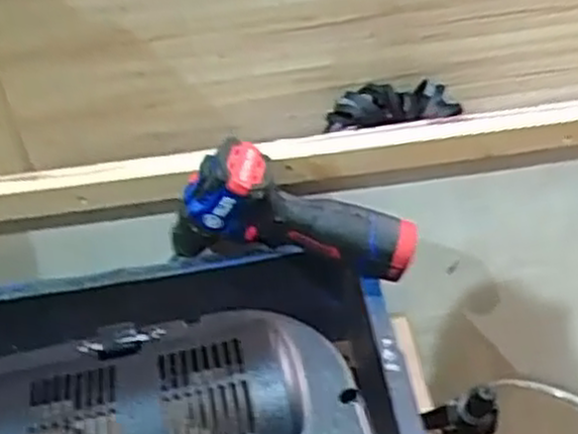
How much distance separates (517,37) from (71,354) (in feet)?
3.744

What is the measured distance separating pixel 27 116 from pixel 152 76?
0.756 feet

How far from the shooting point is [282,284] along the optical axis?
76.6cm

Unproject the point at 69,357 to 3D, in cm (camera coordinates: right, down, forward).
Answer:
(-12.6, 8.0, 44.6)

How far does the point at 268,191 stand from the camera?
2.148 ft

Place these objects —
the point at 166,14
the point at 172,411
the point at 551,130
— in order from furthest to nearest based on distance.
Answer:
the point at 166,14
the point at 551,130
the point at 172,411

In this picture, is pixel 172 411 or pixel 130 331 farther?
pixel 130 331

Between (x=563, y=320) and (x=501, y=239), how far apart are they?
18.6cm

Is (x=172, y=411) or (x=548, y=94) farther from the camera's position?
(x=548, y=94)

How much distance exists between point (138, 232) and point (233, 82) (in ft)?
2.114

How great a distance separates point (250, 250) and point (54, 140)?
0.774 meters

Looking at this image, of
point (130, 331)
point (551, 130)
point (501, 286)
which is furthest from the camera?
point (501, 286)

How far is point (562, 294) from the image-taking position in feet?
3.050

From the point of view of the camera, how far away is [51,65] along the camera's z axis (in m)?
1.298

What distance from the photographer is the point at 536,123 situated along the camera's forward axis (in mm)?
729

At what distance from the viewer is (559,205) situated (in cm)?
82.6

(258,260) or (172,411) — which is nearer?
(172,411)

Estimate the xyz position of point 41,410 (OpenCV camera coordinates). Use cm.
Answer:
(-13.2, 10.3, 41.7)

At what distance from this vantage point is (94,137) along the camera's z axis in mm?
1394

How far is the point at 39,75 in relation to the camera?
1305 mm

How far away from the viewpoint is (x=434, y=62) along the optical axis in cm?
139.3

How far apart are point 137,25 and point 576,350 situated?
828 mm

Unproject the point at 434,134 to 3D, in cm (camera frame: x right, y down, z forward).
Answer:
(13.4, -7.6, 72.4)
